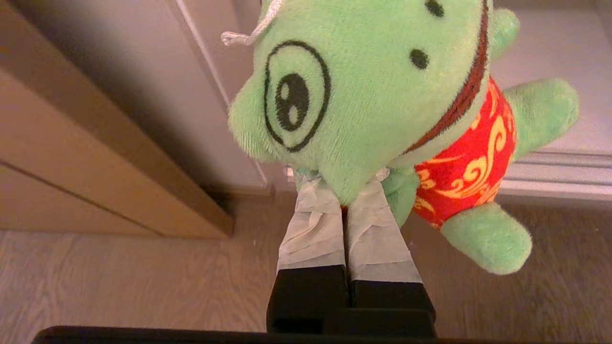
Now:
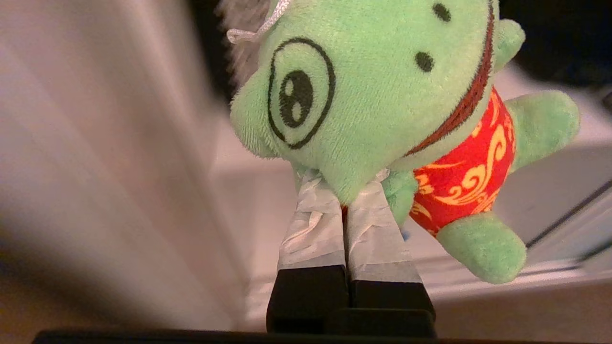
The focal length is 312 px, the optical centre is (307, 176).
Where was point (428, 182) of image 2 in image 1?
moved
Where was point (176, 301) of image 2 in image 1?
[197, 113]
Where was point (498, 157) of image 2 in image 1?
moved
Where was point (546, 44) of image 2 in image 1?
out of view
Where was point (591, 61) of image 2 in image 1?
out of view
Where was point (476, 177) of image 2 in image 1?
moved
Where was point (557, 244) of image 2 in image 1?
out of view
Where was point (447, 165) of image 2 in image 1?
moved
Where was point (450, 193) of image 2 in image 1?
moved
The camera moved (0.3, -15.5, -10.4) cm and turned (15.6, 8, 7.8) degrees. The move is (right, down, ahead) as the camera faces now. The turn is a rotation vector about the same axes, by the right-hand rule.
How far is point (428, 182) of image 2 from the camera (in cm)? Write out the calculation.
Same point in image 1: it moved, so can't triangulate
Depth by eye ≈ 14.8 cm
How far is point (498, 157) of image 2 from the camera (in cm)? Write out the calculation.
Same point in image 1: it moved, so can't triangulate
Depth by eye ≈ 14.6 cm
